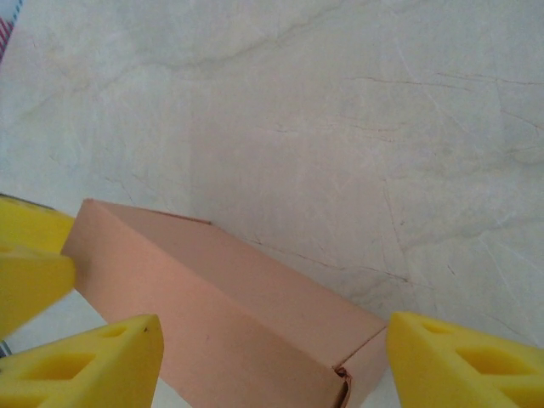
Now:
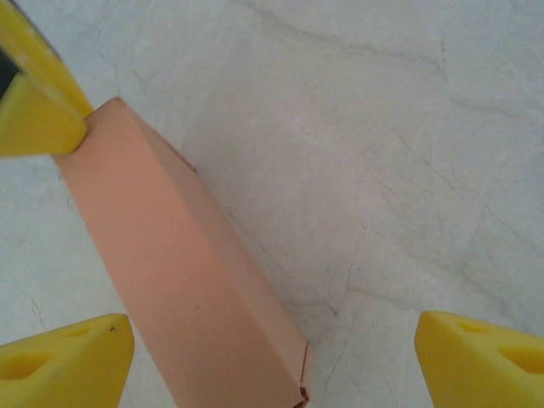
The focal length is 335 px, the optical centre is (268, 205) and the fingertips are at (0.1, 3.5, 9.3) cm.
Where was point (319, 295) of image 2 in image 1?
[379, 271]
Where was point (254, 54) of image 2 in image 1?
[209, 99]
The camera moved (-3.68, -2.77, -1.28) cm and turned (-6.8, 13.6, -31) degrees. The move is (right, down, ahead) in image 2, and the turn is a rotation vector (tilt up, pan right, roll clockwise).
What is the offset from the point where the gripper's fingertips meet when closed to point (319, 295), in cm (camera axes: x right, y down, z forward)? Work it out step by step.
In image 1: (379, 271)
Lens distortion: small
Without the rotation = (379, 271) rotated by (6.8, -13.6, 31) degrees = (262, 255)
Disparity in x = 262 - 319 = -57 px
Pixels from centre = 262 - 268 = -6 px
Depth = (focal length * move right - pixels from centre * move ahead) / disparity = (335 * (-3.68) - (-6) * (-1.28)) / (-57) = (-1232.8 - 7.68) / (-57) = -1240.48 / (-57) = 21.8 cm
Right of the camera = (x - centre x) * depth / focal length = (319 - 268) * 21.8 / 335 = 3.3 cm
Down from the camera = (y - centre y) * depth / focal length = (295 - 205) * 21.8 / 335 = 5.9 cm
Offset = (right, down, depth) - fingertips = (3.3, 5.9, 21.8) - (0.1, 3.5, 9.3) = (3.2, 2.4, 12.5) cm
Between the fingers? no
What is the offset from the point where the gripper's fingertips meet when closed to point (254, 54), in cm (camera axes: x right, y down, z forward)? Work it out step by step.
In image 1: (209, 99)
Lens distortion: small
Without the rotation = (209, 99) rotated by (6.8, -13.6, 31) degrees = (204, 9)
Disparity in x = 204 - 254 = -50 px
Pixels from centre = 204 - 268 = -64 px
Depth = (focal length * move right - pixels from centre * move ahead) / disparity = (335 * (-3.68) - (-64) * (-1.28)) / (-50) = (-1232.8 - 81.92) / (-50) = -1314.72 / (-50) = 26.3 cm
Right of the camera = (x - centre x) * depth / focal length = (254 - 268) * 26.3 / 335 = -1.1 cm
Down from the camera = (y - centre y) * depth / focal length = (54 - 205) * 26.3 / 335 = -11.9 cm
Offset = (right, down, depth) - fingertips = (-1.1, -11.9, 26.3) - (0.1, 3.5, 9.3) = (-1.2, -15.4, 17.0) cm
Between the fingers? no
